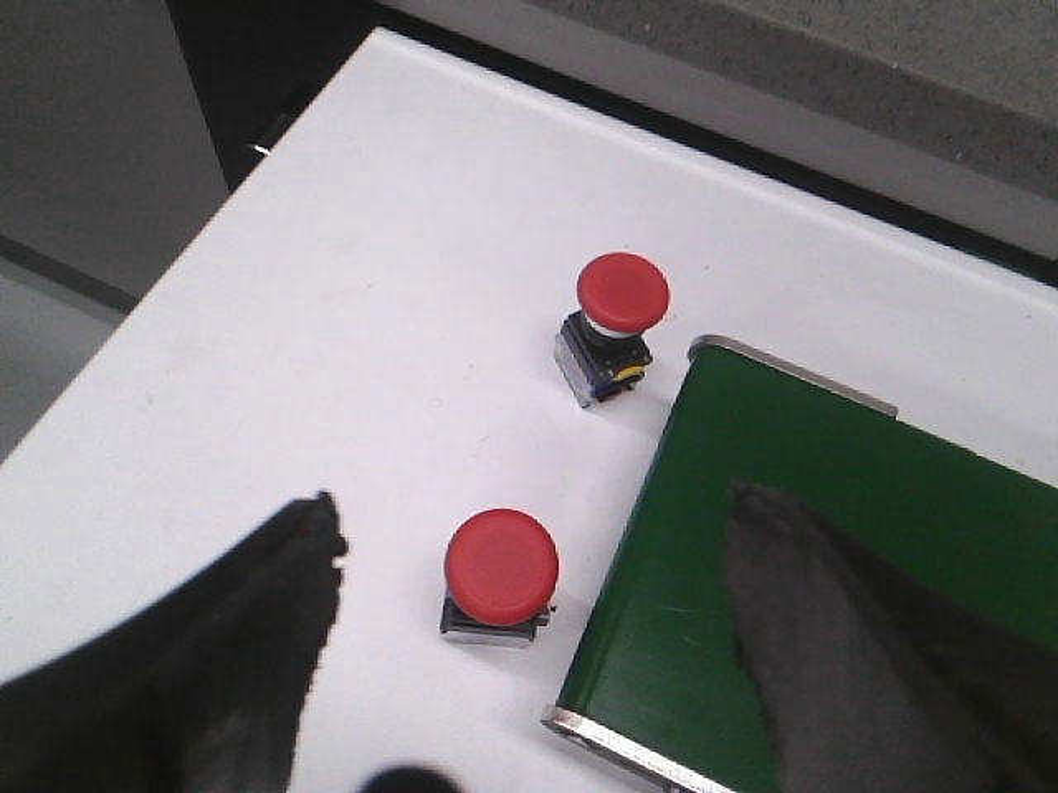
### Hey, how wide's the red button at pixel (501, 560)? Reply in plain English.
37 millimeters, roughly.

